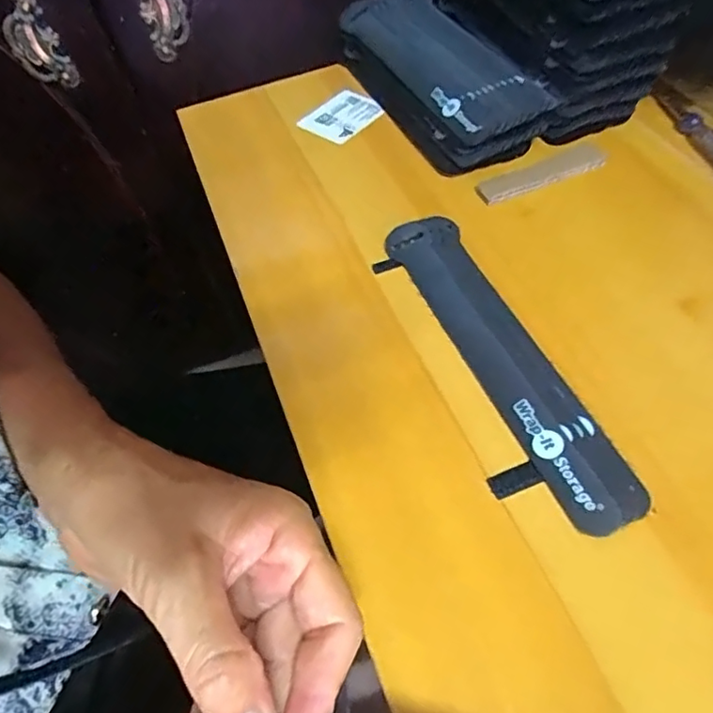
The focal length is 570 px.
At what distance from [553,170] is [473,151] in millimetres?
57

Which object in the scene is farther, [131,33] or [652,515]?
[131,33]

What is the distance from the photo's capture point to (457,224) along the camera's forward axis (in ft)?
1.160

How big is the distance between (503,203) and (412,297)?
9.5cm

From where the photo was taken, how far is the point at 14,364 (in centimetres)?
25.6

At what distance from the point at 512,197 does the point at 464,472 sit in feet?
0.628

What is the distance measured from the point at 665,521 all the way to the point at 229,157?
1.177 ft

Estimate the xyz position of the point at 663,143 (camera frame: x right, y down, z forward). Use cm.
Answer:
(21.0, -14.6, 38.7)

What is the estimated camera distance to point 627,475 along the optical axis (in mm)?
250

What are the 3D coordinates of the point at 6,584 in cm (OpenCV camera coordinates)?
(-13.7, 8.9, 22.9)

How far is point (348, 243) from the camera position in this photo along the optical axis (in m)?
0.354

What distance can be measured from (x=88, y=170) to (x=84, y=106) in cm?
6.0

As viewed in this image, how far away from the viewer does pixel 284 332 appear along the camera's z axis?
1.047 feet

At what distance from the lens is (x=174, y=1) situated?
518 millimetres

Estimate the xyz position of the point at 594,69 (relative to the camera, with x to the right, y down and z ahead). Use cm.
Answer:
(15.8, -19.1, 37.5)

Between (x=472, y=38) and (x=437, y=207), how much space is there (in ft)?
0.554

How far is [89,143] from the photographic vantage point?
1.843ft

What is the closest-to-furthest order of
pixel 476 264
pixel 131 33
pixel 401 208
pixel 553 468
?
pixel 553 468
pixel 476 264
pixel 401 208
pixel 131 33

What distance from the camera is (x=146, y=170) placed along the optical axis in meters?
0.582

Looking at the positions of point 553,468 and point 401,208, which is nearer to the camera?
point 553,468

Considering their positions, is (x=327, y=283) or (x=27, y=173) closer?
(x=327, y=283)

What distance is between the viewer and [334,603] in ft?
0.646

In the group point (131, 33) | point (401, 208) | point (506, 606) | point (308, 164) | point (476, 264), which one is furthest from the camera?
point (131, 33)
